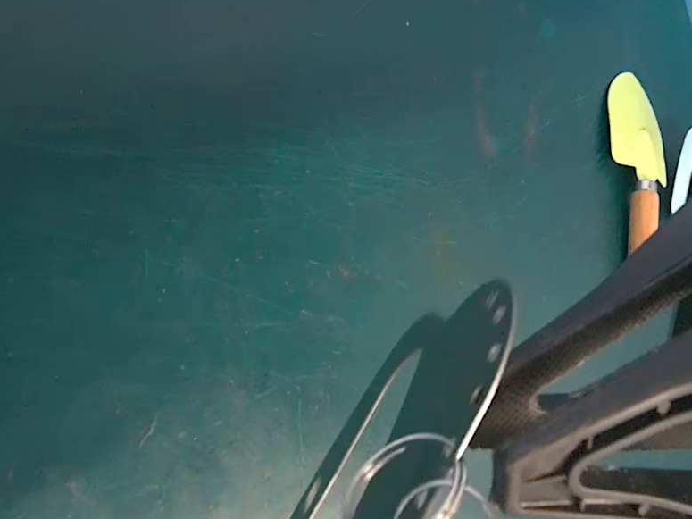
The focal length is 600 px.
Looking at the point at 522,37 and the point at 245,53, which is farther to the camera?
the point at 522,37

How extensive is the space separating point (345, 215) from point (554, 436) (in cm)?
22.5

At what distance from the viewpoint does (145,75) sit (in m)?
0.297

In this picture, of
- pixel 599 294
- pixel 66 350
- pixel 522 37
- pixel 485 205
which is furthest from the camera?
pixel 522 37

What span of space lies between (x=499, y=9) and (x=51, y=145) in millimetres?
280

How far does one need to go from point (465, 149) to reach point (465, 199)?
0.101 feet

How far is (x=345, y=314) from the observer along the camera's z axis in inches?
12.56

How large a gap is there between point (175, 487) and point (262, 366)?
5.6 centimetres

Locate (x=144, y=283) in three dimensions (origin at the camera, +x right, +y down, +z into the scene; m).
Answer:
(-0.078, 0.010, 0.282)

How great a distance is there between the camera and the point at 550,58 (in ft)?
1.400

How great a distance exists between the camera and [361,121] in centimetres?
34.3

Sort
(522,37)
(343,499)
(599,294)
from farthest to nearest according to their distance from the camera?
(522,37), (343,499), (599,294)

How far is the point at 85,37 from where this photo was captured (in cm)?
29.0

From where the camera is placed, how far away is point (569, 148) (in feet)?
1.384

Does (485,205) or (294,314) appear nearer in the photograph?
(294,314)

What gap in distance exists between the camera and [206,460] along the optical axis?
28.0 cm

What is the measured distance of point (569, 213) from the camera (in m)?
0.410

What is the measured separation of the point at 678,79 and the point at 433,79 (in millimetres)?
299

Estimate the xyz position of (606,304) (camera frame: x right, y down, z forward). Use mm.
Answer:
(64, 11, 136)

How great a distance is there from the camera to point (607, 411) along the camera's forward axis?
0.112m

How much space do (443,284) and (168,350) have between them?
0.146m

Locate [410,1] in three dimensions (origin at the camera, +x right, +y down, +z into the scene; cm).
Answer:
(4.2, -14.5, 37.3)
